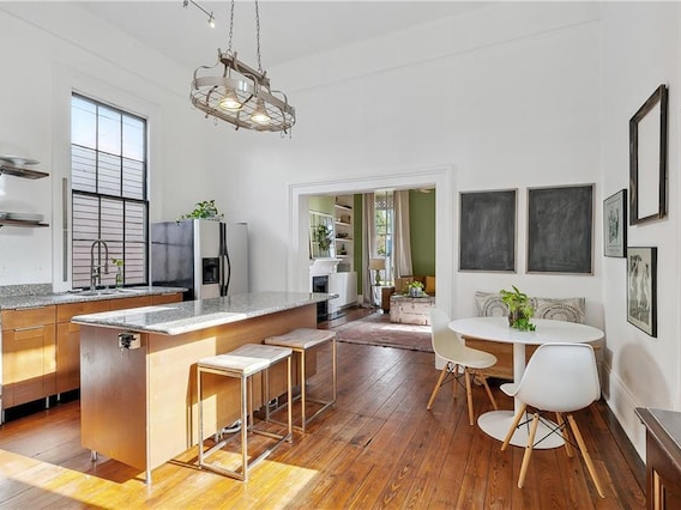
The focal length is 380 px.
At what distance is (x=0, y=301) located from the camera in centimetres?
312

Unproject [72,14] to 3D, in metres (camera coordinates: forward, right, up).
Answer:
(4.02, -2.87, 2.57)

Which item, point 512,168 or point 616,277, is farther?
point 512,168

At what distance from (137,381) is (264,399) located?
1.10 meters

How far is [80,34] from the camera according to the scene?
162 inches

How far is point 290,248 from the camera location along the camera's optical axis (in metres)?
5.47

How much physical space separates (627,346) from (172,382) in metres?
3.20

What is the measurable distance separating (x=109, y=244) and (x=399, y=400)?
3.73 metres

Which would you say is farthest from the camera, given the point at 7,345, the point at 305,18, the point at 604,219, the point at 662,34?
the point at 305,18

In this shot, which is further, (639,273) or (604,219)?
(604,219)

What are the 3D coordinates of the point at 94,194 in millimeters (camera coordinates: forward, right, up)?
(4315, -2822, 693)

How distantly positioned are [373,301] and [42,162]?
702 centimetres

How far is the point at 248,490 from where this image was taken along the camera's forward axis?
2086mm

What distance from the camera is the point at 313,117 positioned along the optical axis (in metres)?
5.32

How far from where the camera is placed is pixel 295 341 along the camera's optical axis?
2859 millimetres

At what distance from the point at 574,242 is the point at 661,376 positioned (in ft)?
6.64

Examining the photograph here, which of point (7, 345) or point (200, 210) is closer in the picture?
point (7, 345)

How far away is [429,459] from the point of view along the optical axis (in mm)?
2439

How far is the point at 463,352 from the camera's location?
10.9 ft

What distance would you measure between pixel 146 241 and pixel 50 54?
223cm

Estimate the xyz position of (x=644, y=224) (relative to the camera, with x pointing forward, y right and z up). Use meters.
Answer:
(2.52, 1.95, 0.20)

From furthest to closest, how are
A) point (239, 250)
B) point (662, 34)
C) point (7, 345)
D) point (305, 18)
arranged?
point (239, 250) > point (305, 18) > point (7, 345) > point (662, 34)

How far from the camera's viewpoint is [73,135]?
4.11 metres
